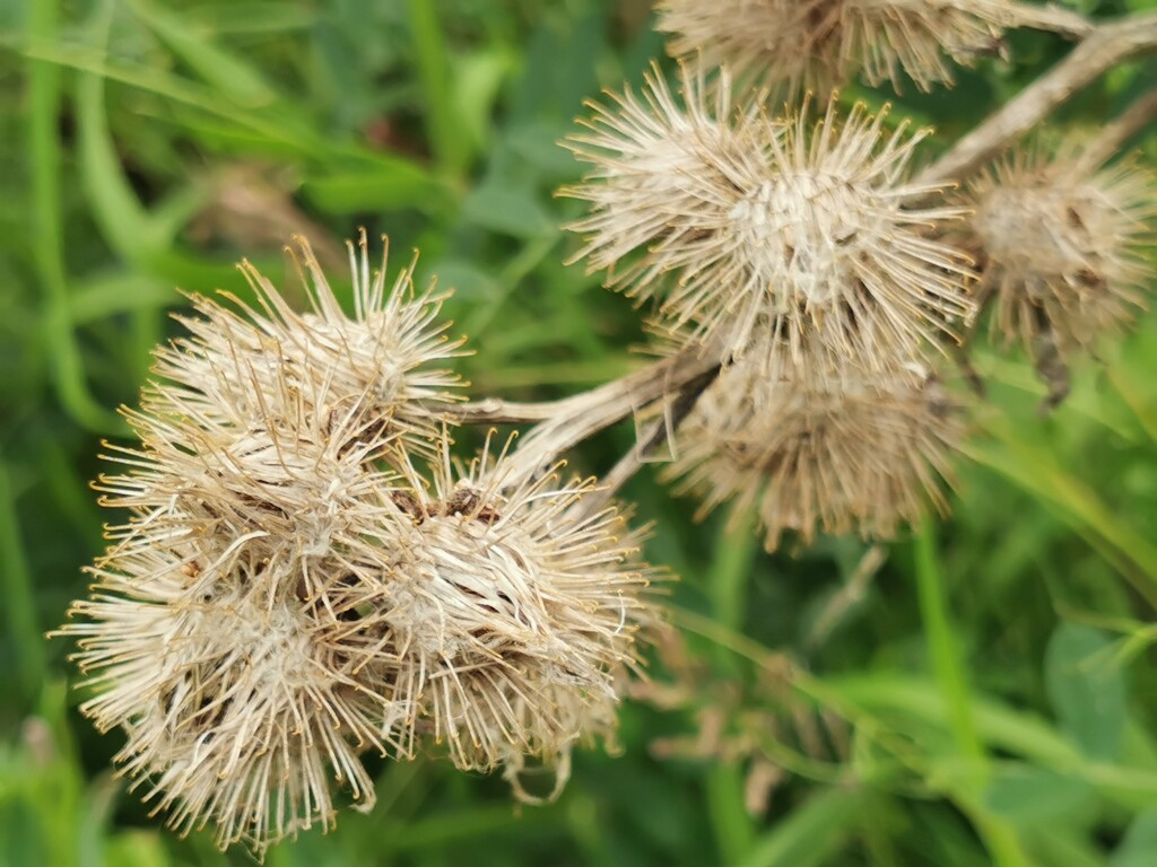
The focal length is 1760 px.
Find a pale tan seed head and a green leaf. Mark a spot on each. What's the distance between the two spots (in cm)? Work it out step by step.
Pale tan seed head: at (773, 234), depth ≈ 16.4 cm
Green leaf: at (1086, 689), depth ≈ 20.8 cm
Offset in the image plane ≈ 6.4 cm
Depth offset = 20.8 − 16.4 = 4.4 cm
Straight-line distance = √(offset in the image plane² + depth offset²) = √(6.4² + 4.4²) = 7.8 cm
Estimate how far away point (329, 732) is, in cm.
16.8
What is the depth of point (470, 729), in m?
0.165
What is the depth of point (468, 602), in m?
0.162
